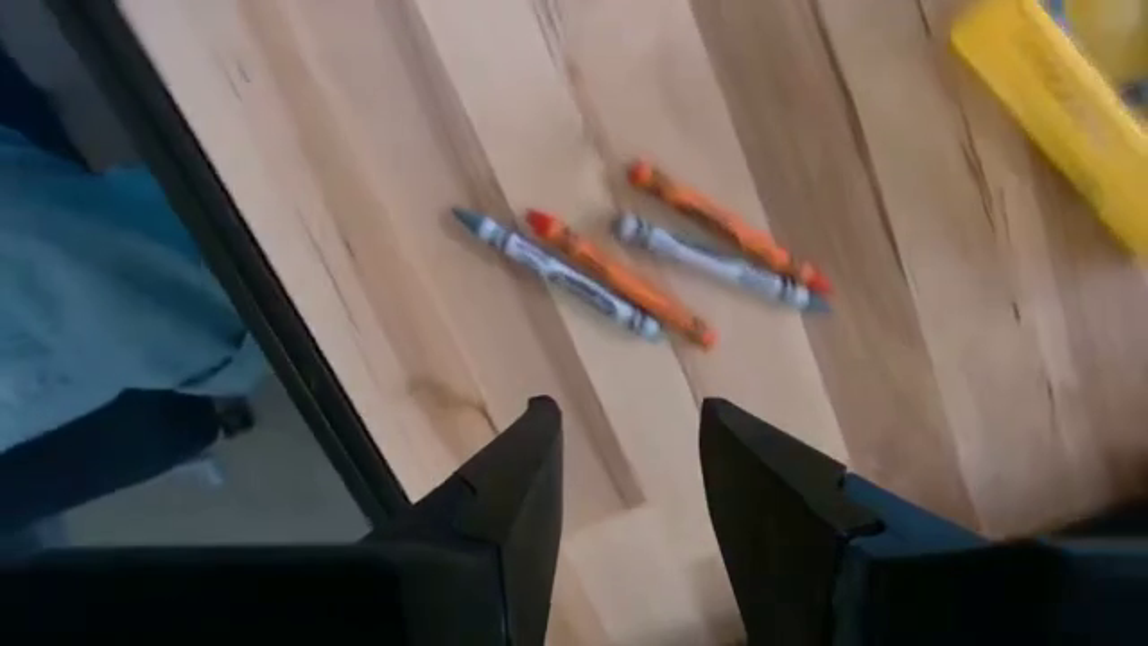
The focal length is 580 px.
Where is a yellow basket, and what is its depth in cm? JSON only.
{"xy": [1082, 124], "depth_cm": 17.6}
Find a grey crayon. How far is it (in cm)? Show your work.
Location: (521, 250)
Endpoints: (454, 210), (659, 335)
Span in pixels = sqrt((659 - 454)^2 + (335 - 210)^2) = 240 px
Actual span: about 9.2 cm
Depth = focal length * actual span / span in pixels = 580 * 9.2 / 240 = 22.2 cm
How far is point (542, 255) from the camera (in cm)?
21.9
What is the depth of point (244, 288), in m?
0.227
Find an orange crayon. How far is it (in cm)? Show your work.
Location: (635, 289)
Endpoints: (528, 215), (713, 342)
Span in pixels = sqrt((713 - 528)^2 + (342 - 215)^2) = 224 px
Actual span: about 8.8 cm
Depth = focal length * actual span / span in pixels = 580 * 8.8 / 224 = 22.8 cm
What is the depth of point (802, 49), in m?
0.207
